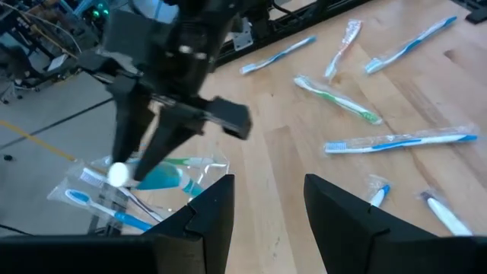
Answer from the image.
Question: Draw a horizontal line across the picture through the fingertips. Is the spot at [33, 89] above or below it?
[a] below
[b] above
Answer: b

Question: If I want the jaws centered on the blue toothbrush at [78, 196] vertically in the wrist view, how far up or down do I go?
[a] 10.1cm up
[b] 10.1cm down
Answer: b

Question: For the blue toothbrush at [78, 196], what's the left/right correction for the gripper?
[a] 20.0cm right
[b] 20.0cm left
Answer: b

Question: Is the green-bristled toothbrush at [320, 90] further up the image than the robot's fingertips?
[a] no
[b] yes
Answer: b

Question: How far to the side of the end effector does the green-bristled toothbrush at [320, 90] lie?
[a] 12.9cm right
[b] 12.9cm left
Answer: a

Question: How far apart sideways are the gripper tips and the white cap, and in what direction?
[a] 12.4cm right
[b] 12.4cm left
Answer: b

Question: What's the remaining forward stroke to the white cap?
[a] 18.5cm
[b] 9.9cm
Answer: b

